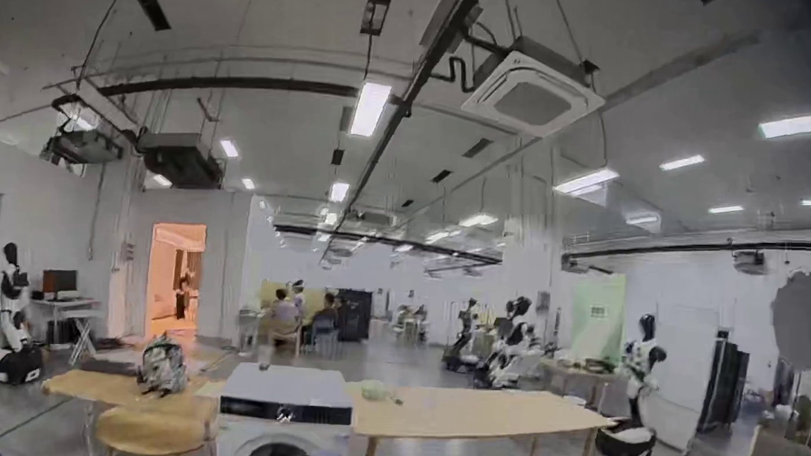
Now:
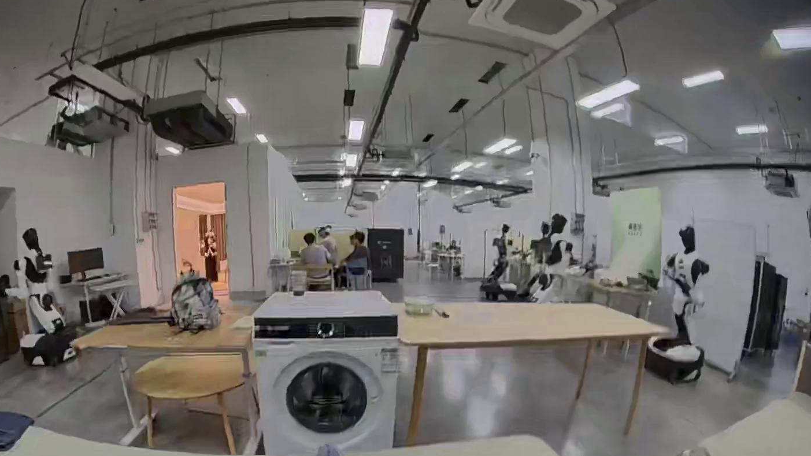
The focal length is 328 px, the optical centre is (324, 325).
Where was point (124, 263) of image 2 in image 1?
[97, 290]
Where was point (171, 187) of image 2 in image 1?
[153, 222]
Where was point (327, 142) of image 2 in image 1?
[311, 195]
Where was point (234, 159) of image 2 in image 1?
[218, 204]
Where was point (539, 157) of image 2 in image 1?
[512, 235]
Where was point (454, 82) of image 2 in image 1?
[439, 154]
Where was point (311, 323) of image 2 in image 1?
[273, 406]
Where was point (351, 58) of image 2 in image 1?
[345, 121]
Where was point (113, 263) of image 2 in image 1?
[86, 287]
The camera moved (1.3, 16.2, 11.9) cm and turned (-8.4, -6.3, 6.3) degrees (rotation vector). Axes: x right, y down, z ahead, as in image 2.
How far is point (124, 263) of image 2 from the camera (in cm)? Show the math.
Same point in image 1: (97, 290)
Lens distortion: too large to triangulate
Depth ≈ 539.2 cm
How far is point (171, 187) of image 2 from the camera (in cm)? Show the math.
Same point in image 1: (153, 222)
Lens distortion: too large to triangulate
Depth ≈ 584.4 cm
